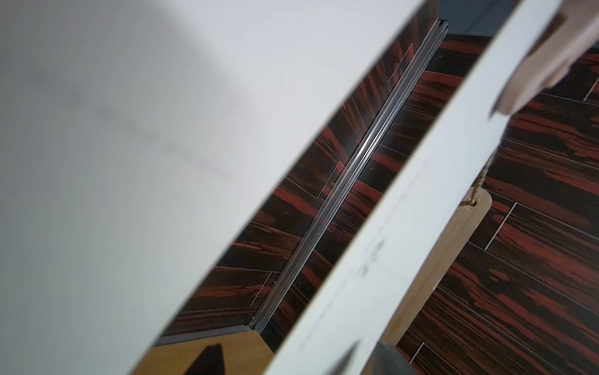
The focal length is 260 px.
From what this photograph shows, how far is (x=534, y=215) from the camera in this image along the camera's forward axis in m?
0.52

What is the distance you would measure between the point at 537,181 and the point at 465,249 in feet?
0.60

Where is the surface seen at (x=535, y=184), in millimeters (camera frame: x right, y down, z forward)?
(468, -4, 536)

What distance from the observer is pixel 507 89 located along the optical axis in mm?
80

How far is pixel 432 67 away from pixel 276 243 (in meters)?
0.58

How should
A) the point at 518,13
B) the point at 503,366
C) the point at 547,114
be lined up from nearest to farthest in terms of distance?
the point at 518,13 → the point at 503,366 → the point at 547,114

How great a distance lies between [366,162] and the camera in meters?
0.72

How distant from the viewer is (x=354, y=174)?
71.6cm

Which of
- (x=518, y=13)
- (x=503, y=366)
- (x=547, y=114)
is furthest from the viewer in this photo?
(x=547, y=114)

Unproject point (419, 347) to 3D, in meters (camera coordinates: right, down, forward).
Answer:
(0.253, 0.316, 0.542)

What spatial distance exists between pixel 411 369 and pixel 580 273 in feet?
2.00

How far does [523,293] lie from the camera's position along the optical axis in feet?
1.62

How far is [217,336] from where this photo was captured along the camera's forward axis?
585 mm

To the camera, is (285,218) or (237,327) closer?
(285,218)

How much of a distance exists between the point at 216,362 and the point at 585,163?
0.71 metres

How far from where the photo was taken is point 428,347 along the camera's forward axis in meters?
0.54

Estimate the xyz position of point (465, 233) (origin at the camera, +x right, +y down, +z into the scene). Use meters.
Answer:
(0.154, 0.040, 0.247)

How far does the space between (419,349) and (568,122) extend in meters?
0.52

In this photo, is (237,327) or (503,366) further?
(237,327)

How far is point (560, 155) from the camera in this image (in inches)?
20.96

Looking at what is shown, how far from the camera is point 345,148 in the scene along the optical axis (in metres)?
0.67

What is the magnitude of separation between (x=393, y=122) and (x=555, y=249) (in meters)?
0.42
